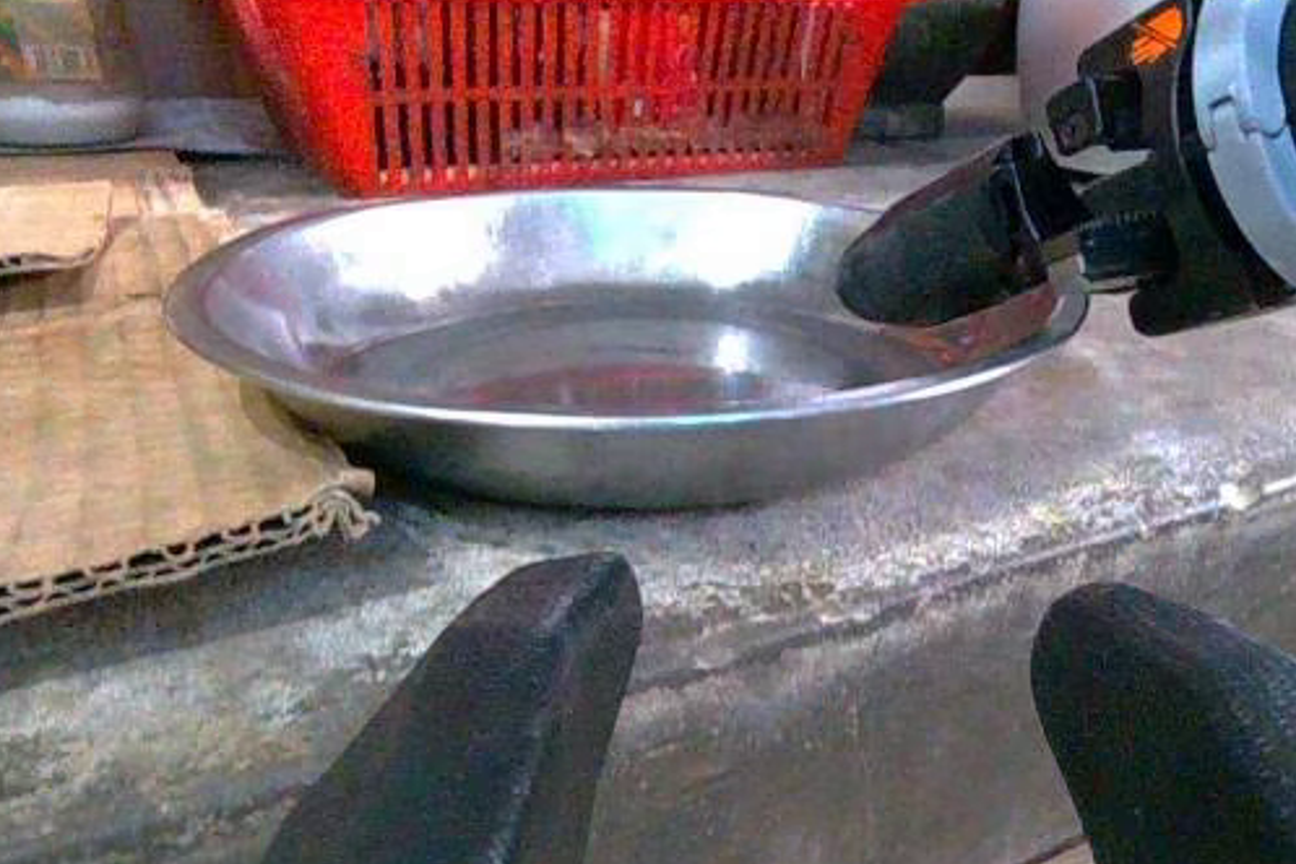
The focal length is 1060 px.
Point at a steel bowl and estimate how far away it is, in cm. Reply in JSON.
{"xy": [579, 347], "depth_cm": 25.3}
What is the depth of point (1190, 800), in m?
0.07
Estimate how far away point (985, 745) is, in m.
0.19
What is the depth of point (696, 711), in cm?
14.8
